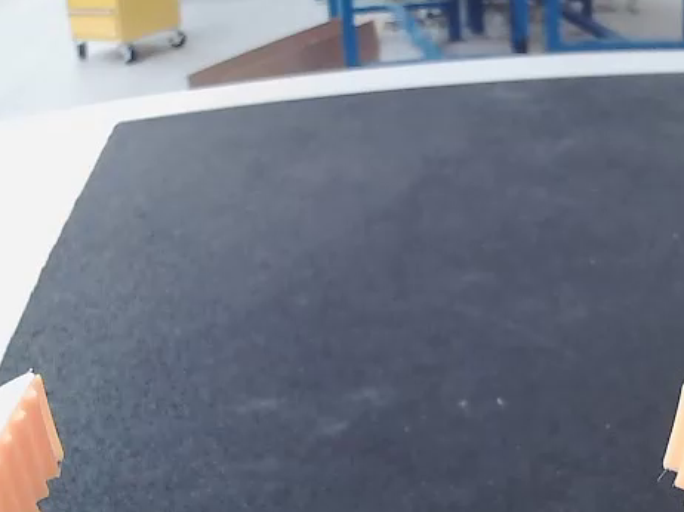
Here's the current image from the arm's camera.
From the camera, how far is the surface at 628,14? (in inches) Roughly is fine. Say it as you would aloud. One hundred seventy-five inches.
Checking: how far is the surface at 462,8 from my camera right now? (in inches) Roughly is fine. Say it as you would aloud. One hundred seventy inches.
Estimate the distance between the camera and the surface at 680,381. (in inches) Roughly is fine. Say it as you would aloud. Seventeen inches.
Is distance camera to the surface at 458,308 smaller than 30 inches? Yes.
How far is the surface at 628,14 to the surface at 680,381? (in inches) Roughly is fine. Say it as you would aloud. One hundred eighty inches.
What's the z-distance of the surface at 199,133 from the camera? (in inches) Roughly is fine. Say it as you would aloud. Thirty-five inches.
What's the range from the camera to the surface at 120,273? (in inches) Roughly is fine. Say it as you would aloud. Twenty-four inches.
Distance, the surface at 199,133 to the surface at 208,83? (in inches) Roughly is fine. Say it as you would aloud. Seventy-five inches.
